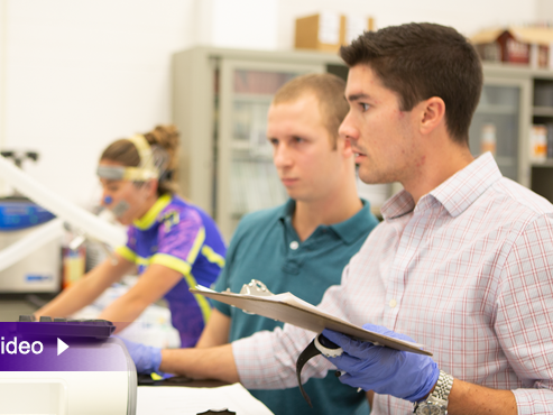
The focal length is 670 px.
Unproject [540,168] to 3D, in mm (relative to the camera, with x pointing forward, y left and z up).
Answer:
(4842, -1871, 275)

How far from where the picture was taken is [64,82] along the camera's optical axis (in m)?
3.80

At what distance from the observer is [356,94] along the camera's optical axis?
133cm

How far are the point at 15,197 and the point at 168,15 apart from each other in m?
1.51

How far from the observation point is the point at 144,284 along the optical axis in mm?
2050

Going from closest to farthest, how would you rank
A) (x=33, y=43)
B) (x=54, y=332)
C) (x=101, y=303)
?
1. (x=54, y=332)
2. (x=101, y=303)
3. (x=33, y=43)

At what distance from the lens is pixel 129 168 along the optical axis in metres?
2.37

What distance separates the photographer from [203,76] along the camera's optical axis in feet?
12.2

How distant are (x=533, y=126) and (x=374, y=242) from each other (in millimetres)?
3632

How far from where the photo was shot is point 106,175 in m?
2.36

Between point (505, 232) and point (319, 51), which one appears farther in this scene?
point (319, 51)

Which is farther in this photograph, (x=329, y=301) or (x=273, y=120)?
(x=273, y=120)

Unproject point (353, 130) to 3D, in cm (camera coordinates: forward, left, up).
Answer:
(134, -15, 15)

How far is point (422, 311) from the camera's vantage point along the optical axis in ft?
3.97

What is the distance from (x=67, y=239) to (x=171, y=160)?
121 centimetres

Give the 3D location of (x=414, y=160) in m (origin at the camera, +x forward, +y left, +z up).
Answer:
(1.31, -0.27, 0.09)

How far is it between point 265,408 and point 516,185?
0.62 metres

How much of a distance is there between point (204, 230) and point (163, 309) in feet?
2.11

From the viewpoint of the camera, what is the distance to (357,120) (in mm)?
1337

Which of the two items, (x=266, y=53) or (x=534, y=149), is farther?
(x=534, y=149)

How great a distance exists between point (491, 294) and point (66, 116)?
317cm

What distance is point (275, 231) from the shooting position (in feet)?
5.72

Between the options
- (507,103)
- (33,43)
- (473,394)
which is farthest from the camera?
(507,103)
